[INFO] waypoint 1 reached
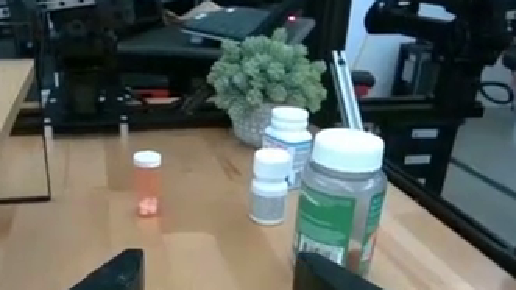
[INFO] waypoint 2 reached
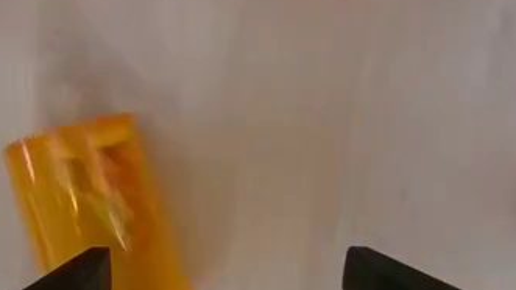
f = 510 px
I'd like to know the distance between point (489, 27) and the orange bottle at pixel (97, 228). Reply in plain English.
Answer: Around 0.131m, point to point.
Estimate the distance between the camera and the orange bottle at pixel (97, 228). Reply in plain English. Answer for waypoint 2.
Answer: Approximately 0.129m.
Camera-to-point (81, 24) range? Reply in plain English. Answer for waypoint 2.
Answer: 0.154m from the camera.
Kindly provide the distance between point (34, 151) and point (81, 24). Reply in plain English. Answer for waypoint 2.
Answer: My estimate is 0.048m.
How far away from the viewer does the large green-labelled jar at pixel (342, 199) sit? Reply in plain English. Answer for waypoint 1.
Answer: 0.382m from the camera.
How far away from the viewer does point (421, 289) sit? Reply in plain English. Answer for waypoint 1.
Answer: The camera is 0.421m from point (421, 289).
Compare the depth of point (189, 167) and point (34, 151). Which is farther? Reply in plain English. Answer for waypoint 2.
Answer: Point (189, 167) is deeper.
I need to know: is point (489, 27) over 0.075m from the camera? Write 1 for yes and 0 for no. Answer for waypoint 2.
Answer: 1
